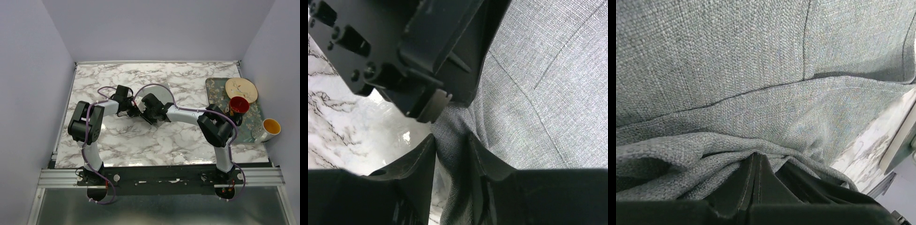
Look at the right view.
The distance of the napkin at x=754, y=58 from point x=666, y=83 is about 4.3 cm.
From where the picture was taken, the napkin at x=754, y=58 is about 11.6 cm away.
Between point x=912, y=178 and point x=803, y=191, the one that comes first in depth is point x=803, y=191.
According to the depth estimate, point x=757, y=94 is 12.7 cm from the camera.
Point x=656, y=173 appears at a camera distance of 10.0 cm.
